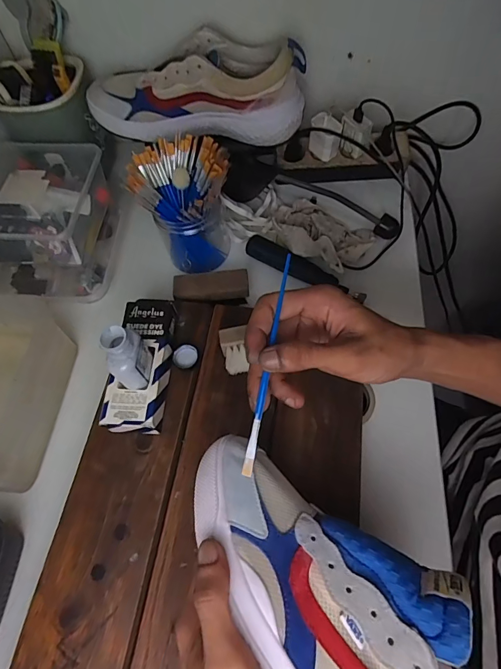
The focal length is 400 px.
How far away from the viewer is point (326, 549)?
0.885 feet

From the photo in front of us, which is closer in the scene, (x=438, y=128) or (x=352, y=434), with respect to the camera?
(x=352, y=434)

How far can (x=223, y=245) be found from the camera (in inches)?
22.30

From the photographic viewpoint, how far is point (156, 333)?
436 mm

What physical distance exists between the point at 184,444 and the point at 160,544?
0.093 metres

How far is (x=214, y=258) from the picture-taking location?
56.1cm

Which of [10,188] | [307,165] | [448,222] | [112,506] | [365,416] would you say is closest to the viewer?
[112,506]

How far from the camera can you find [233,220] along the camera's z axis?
0.587 m

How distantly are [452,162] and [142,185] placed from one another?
644 mm

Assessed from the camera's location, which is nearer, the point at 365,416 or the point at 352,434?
the point at 352,434

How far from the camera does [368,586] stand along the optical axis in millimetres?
253

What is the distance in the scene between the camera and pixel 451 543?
1.368 feet

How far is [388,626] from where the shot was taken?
0.242 metres

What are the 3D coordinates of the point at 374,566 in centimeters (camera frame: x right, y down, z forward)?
(8.2, 15.3, 26.3)

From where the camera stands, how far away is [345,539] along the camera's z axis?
0.906 feet

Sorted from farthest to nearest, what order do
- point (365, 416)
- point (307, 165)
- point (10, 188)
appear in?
1. point (307, 165)
2. point (10, 188)
3. point (365, 416)

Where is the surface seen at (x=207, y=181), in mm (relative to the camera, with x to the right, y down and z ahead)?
(-50, -178, 466)

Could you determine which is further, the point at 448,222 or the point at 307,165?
the point at 448,222

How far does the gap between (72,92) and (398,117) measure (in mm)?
519

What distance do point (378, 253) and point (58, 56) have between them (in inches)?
20.13

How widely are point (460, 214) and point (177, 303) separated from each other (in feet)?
2.396

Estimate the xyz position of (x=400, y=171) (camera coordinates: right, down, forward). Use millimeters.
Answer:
(216, -235, 576)

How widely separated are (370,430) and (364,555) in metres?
0.212
